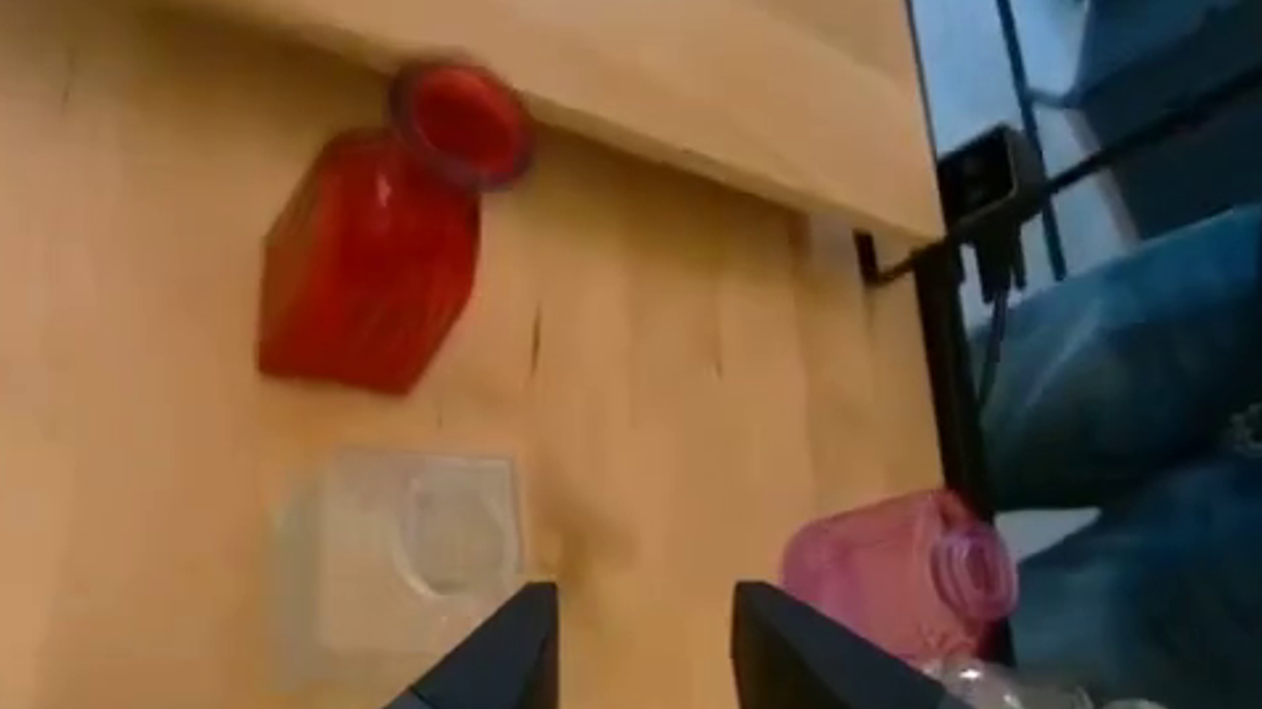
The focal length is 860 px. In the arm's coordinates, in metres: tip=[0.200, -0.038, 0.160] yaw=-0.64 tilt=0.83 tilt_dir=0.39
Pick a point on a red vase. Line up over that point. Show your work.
Red vase: at (371, 247)
Going straight down, the gripper lands at: (314, 700)
Gap right in the picture ≈ -0.012 m (measured parallel to the ground, though from here the point appears right of the landing spot)
Gap up in the picture ≈ 0.110 m
Picture right, in the arm's axes = (cos(yaw), sin(yaw)) = (cos(-0.64), sin(-0.64)) = (0.802, -0.597)
Picture up, in the arm's axes = (-sin(yaw), cos(yaw)) = (0.597, 0.802)
Move = gap right · picture right + gap up · picture up = -0.012 · (0.802, -0.597) + 0.110 · (0.597, 0.802) = (0.056, 0.095) m
Goal = tip + move = (0.200, -0.038) + (0.056, 0.095) = (0.256, 0.057) m
Length of the move = √(0.056² + 0.095²) = 0.110 m
Already lined up (within 0.02 m)? 0.110 ≥ 0.02, so no
